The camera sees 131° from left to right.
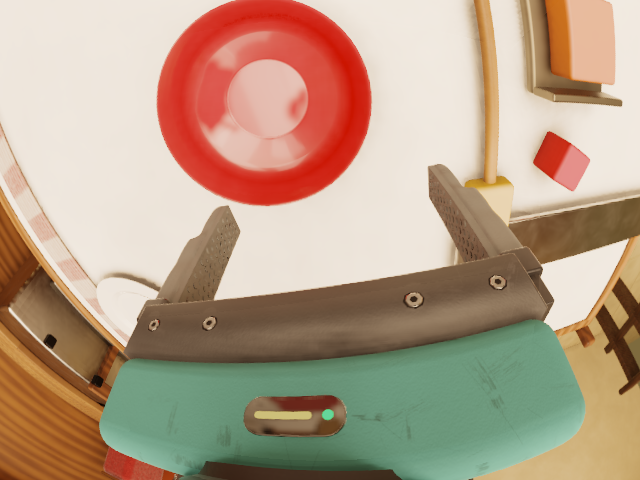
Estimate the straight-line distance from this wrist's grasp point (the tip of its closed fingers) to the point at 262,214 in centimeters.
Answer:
20.2

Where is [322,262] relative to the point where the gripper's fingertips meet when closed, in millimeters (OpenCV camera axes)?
(-1, 53, 232)

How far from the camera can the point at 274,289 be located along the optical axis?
42.1cm

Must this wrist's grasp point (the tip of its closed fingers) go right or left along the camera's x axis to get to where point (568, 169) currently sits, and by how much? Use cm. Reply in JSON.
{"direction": "right", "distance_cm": 27.6}

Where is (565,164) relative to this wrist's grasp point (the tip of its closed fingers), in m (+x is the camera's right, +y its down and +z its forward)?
(0.268, -0.061, 0.068)

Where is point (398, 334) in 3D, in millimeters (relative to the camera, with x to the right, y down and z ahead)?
(16, 19, 53)

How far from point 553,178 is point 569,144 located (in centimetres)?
4.5

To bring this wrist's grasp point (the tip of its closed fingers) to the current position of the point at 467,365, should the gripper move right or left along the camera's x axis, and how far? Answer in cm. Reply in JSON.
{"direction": "right", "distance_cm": 2.2}

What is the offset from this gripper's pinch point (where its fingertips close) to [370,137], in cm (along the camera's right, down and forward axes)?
(4.8, -8.4, 12.4)

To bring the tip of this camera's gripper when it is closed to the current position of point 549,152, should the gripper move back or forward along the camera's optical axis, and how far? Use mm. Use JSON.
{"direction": "forward", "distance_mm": 88}

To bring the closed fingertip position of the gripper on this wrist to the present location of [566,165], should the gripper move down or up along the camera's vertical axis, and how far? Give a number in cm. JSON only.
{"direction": "up", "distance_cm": 6.1}

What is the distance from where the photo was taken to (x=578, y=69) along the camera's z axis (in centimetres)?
15.1

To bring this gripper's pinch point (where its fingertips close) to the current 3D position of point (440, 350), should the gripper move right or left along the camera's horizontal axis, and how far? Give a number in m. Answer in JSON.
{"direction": "right", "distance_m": 0.019}

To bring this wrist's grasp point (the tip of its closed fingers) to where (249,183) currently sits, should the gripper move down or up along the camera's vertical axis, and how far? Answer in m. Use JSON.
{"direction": "up", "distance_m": 0.035}

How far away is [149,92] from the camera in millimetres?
241

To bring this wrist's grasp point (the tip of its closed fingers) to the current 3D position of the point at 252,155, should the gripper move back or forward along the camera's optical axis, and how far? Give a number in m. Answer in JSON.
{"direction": "forward", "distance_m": 0.125}

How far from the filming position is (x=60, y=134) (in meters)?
0.259

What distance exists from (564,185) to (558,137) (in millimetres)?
56

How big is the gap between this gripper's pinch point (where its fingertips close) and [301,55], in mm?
159

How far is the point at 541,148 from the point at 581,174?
61mm
